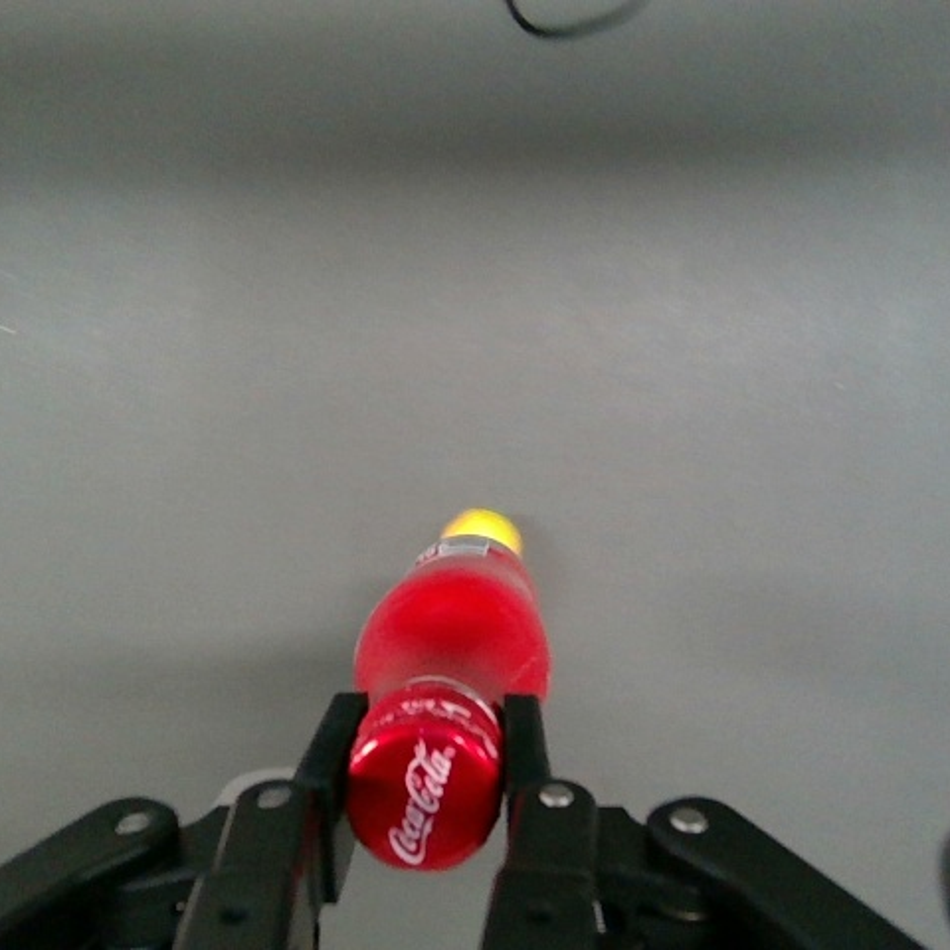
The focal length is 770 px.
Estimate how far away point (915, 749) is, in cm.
45.2
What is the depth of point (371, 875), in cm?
47.9
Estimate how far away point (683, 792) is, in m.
0.462
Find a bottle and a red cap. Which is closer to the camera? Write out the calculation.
Bottle: at (452, 642), depth ≈ 16.2 cm
Red cap: at (426, 762), depth ≈ 11.3 cm
Compare the depths: 11.3 < 16.2
Closer to the camera: red cap
